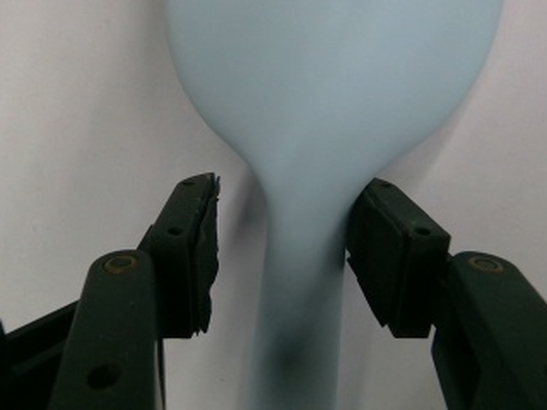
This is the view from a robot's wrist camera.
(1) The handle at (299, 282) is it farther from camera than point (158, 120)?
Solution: No.
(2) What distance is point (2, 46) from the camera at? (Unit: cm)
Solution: 11.6 centimeters.
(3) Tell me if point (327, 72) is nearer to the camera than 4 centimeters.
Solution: No.
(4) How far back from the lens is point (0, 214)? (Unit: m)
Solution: 0.127 meters.
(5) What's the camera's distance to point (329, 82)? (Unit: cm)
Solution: 7.1 centimeters.
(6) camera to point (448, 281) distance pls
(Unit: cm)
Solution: 7.0 centimeters.
